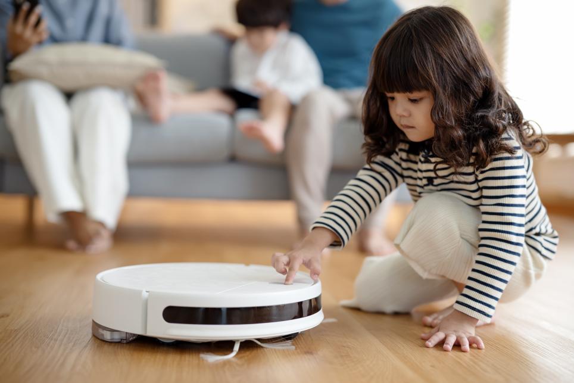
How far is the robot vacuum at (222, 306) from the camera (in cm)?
66.9
